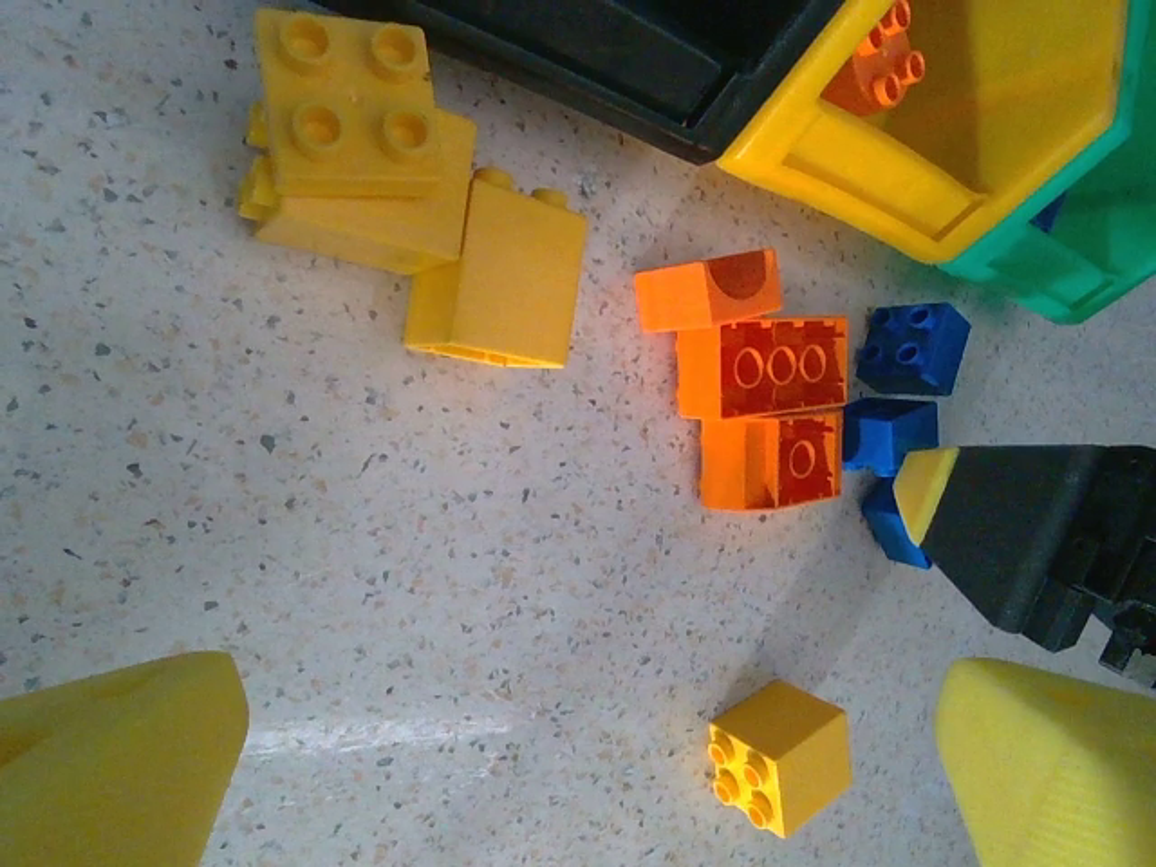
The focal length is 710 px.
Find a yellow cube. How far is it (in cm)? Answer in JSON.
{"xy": [777, 755], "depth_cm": 23.6}
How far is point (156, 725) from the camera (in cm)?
7.7
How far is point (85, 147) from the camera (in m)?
0.143
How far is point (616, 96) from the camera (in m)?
0.175
